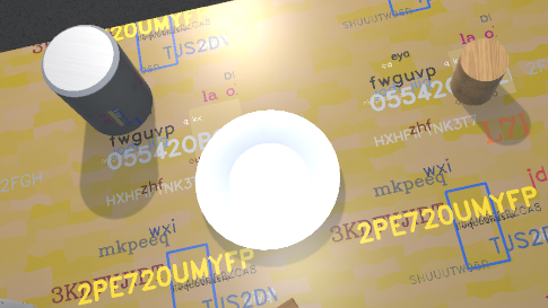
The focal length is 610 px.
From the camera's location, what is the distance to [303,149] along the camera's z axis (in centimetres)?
62.5

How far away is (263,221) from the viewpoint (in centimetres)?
60.9

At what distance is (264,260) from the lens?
60.2cm

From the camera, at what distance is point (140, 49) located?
2.277ft

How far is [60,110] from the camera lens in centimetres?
68.1

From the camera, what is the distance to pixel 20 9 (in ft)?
5.426

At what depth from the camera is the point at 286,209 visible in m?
0.611
